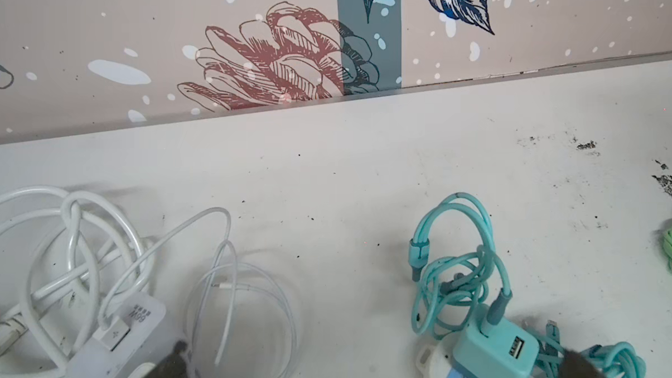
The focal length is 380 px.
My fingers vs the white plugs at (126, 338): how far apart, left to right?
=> That's 13.6 cm to the left.
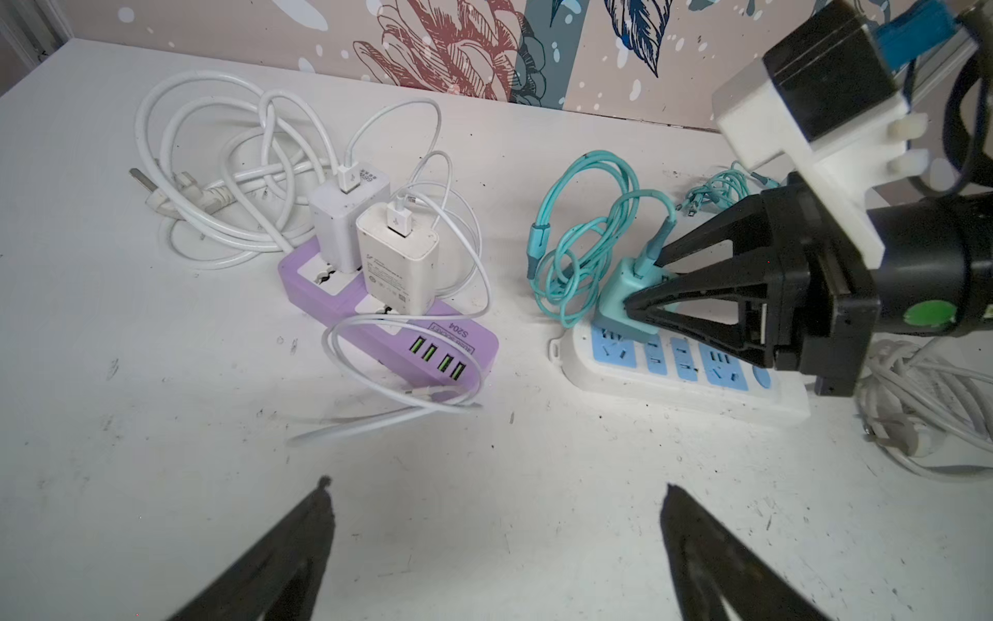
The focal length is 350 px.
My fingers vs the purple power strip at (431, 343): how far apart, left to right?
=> That's 4.2 cm to the left.
